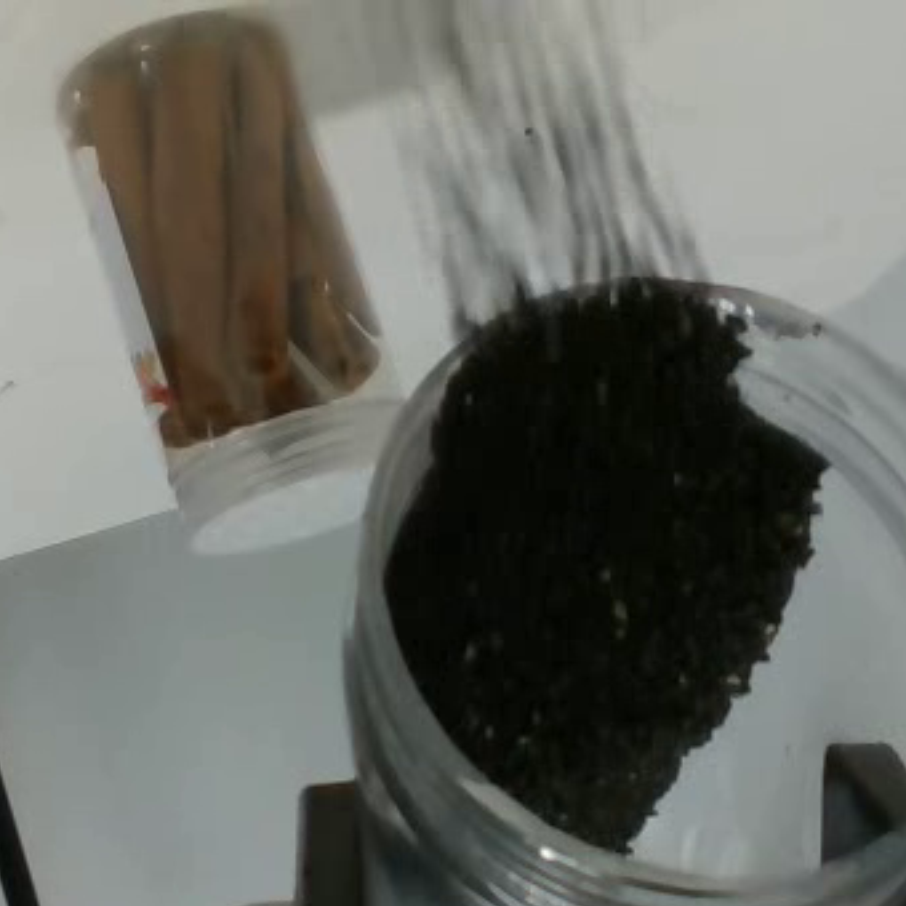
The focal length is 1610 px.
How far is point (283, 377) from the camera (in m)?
0.38
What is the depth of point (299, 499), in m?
0.40
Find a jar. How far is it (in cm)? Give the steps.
Pixel: (238, 291)
Endpoints: (119, 312), (346, 245)
Apparent size = √((346 - 119)² + (312 - 245)²) = 237 px
Actual size ≈ 5.9 cm
Depth = focal length × actual size / apparent size = 1610 × 5.9 / 237 = 40.1 cm
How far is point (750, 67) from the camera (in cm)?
53.2
